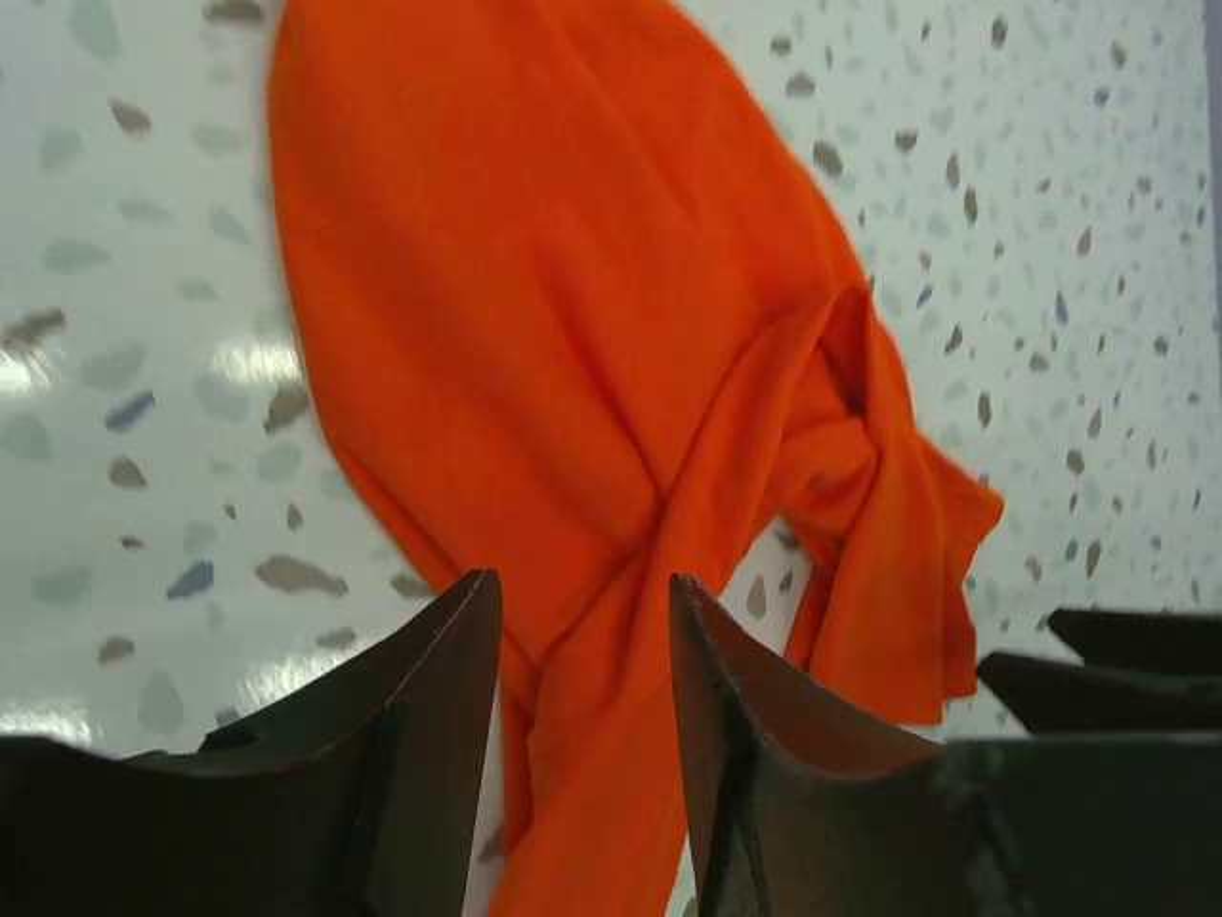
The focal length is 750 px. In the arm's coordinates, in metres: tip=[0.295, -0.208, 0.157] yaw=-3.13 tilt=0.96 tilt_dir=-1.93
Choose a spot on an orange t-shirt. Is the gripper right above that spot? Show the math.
Orange t-shirt: at (573, 323)
Where the gripper would land: (418, 540)
Error right in the picture: about 0.052 m
Error up in the picture: about 0.081 m
Picture right, in the arm's axes = (cos(yaw), sin(yaw)) = (cos(-3.13), sin(-3.13)) = (-1.000, -0.012)
Picture up, in the arm's axes = (-sin(yaw), cos(yaw)) = (0.012, -1.000)
Move = error right * picture right + error up * picture up = 0.052 * (-1.000, -0.012) + 0.081 * (0.012, -1.000) = (-0.051, -0.082) m
Target = tip + move = (0.295, -0.208) + (-0.051, -0.082) = (0.244, -0.290) m
Distance to move = sqrt((-0.051)^2 + (-0.082)^2) = 0.097 m
Lined up (within 0.02 m)? 0.097 >= 0.02, so no
